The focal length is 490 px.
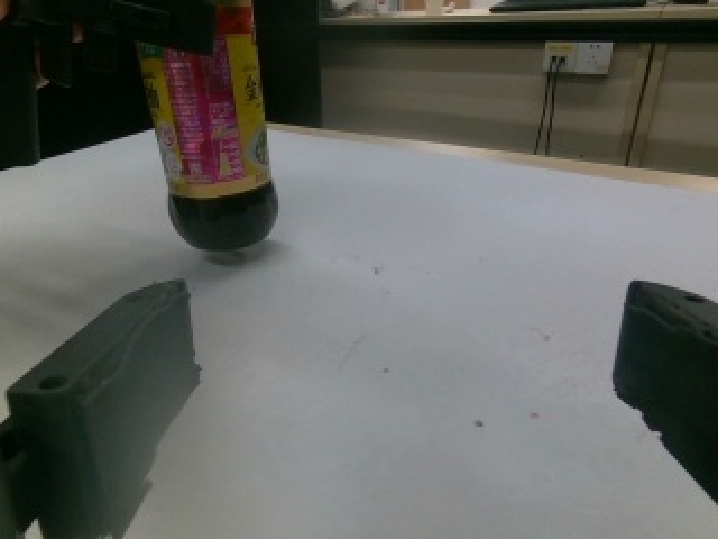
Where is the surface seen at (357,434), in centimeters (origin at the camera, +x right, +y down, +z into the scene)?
(0.0, 6.1, 18.2)

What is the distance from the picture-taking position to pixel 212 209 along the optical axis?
0.28 meters

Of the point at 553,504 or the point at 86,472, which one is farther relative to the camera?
the point at 553,504

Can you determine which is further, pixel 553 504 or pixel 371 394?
pixel 371 394

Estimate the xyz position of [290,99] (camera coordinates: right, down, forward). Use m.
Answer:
(-0.211, -0.523, 1.501)

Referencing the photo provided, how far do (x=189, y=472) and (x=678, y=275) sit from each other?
0.27 metres

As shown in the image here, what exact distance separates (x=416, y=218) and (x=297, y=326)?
0.15 meters

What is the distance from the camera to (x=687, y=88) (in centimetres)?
122.3

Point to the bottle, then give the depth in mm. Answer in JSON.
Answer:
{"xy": [214, 124], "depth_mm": 256}

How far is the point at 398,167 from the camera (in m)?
0.46

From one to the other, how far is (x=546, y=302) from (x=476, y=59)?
141.1 centimetres

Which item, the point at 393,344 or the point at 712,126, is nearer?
the point at 393,344

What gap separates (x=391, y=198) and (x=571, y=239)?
138mm

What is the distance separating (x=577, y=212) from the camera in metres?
0.35

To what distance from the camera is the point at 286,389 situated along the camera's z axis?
20.5cm

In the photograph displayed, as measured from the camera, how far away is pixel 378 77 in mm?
1671

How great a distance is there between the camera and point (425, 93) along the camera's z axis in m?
1.61

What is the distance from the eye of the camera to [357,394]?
20.0cm
